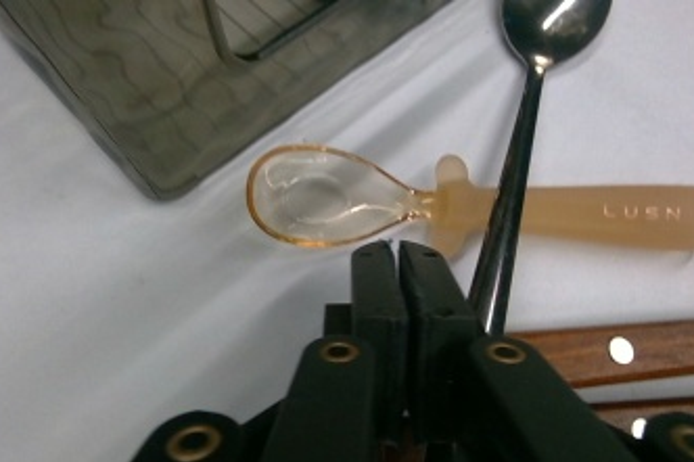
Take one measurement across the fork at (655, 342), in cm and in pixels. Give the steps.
Actual size ≈ 1.3 cm
Edges: (654, 324), (658, 376)
Size in pixels = √((658 - 654)² + (376 - 324)²) = 52 px
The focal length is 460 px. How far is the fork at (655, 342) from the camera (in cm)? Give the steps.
Depth = focal length · actual size / size in pixels = 460 · 1.3 / 52 = 11.5 cm
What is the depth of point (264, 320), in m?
0.120
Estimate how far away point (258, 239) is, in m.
0.129
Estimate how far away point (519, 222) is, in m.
0.126
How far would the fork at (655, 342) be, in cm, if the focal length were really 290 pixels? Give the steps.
Depth = focal length · actual size / size in pixels = 290 · 1.3 / 52 = 7.2 cm
